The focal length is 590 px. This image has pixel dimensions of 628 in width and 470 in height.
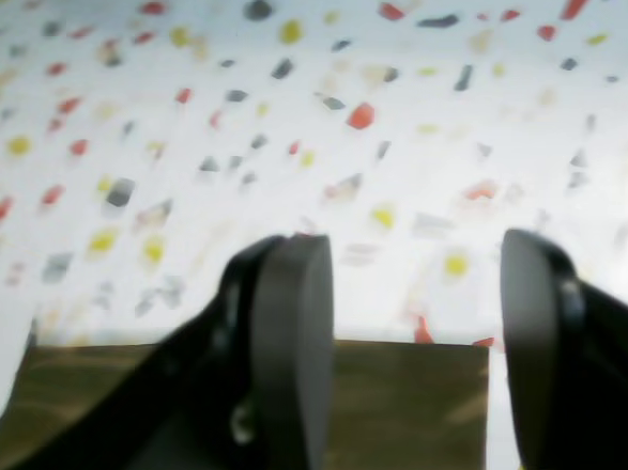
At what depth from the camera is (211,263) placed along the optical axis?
27.8 cm

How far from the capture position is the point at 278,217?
281 mm

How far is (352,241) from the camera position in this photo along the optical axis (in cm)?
26.9

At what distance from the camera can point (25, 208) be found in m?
0.31

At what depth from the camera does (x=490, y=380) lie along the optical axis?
0.23 meters
